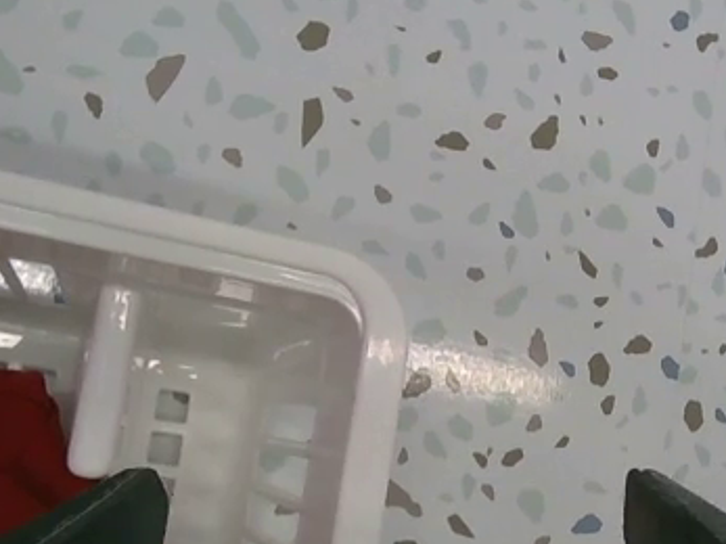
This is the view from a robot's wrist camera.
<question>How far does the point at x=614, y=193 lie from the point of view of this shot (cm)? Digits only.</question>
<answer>47.8</answer>
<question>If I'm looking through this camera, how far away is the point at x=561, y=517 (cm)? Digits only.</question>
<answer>43.6</answer>
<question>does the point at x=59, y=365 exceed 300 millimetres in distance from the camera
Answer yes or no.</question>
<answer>yes</answer>
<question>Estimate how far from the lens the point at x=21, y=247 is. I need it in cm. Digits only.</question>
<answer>25.5</answer>
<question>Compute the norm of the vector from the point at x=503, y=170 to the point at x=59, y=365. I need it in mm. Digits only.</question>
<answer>251</answer>
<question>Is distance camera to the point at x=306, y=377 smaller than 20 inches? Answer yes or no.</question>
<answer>yes</answer>
